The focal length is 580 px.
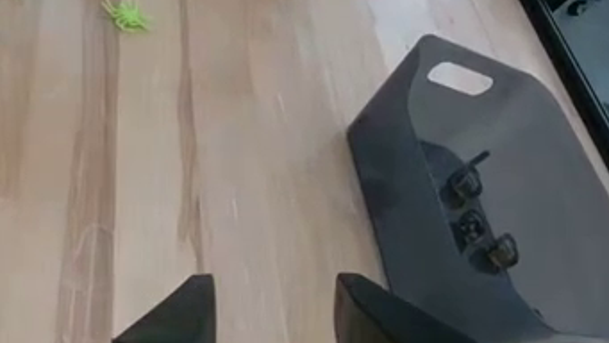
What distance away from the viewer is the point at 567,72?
725mm

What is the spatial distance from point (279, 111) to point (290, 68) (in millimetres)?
49

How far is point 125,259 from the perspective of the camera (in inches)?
10.43

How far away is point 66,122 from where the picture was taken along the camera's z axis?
287 mm

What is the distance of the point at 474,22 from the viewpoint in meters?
0.679

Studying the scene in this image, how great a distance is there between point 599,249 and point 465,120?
0.418ft

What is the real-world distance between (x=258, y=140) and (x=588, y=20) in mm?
3938

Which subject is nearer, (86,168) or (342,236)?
(86,168)

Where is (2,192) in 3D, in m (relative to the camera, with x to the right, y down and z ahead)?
(-0.135, 0.009, 0.245)

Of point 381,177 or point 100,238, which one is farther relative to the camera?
point 381,177

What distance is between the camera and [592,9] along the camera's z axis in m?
3.955

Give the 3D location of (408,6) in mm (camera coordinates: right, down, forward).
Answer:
(99, -162, 600)

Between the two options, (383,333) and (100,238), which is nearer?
(383,333)

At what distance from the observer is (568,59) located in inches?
28.63

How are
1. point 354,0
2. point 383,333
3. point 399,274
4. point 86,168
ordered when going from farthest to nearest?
point 354,0 > point 399,274 > point 86,168 > point 383,333

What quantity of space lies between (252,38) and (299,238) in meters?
0.160

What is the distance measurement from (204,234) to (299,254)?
0.061 metres

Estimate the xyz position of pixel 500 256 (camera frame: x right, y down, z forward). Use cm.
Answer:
(13.4, 6.0, 42.7)

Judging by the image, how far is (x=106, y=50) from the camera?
1.082 ft

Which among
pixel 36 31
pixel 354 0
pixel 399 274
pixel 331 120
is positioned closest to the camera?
pixel 36 31

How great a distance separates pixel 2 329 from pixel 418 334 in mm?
194

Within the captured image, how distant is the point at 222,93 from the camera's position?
1.215 feet

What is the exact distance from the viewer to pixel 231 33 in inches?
16.14
